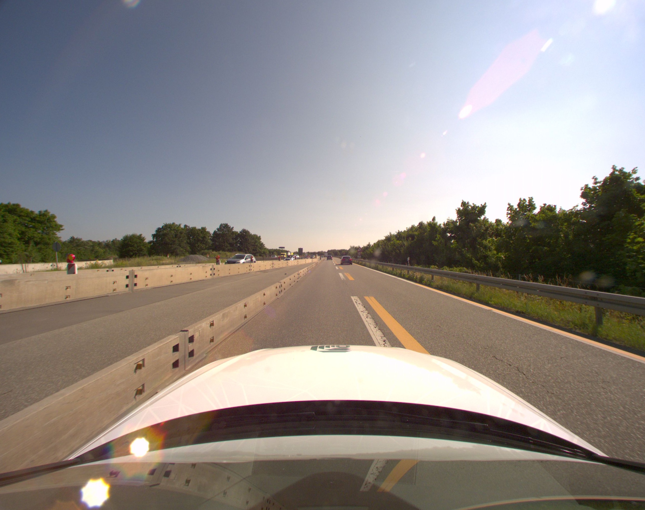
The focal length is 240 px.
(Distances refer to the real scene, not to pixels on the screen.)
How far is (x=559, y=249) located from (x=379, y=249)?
3623 centimetres

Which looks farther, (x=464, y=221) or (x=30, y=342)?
(x=464, y=221)

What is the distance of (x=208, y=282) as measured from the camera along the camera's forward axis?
1349cm

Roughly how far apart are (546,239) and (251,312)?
45.2 feet

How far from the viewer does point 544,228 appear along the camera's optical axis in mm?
11335

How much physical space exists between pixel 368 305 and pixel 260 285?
671 centimetres

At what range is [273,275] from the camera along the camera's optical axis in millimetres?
18121

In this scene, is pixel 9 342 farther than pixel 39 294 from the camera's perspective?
No

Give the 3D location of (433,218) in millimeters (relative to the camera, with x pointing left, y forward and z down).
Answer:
(-12598, 28460, -4103)

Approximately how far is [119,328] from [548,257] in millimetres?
15622

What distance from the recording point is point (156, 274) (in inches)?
436

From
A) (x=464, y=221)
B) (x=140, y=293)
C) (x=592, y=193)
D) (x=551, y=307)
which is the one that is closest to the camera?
(x=551, y=307)

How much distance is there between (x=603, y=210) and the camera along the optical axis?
10.3 meters

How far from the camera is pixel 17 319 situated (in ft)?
18.2

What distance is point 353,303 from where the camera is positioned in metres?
7.35

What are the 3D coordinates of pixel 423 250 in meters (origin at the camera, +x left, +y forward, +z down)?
(-10.13, 25.43, -0.36)

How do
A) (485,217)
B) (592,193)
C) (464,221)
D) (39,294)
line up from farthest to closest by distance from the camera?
(464,221)
(485,217)
(592,193)
(39,294)

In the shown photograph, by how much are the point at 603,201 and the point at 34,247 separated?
74.3 m

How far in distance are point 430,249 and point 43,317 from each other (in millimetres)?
25507

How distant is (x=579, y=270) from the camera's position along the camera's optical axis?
979cm

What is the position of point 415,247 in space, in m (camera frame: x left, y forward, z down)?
(-10.05, 27.51, -0.71)

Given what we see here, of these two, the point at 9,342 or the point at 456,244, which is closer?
the point at 9,342

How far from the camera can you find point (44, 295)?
273 inches
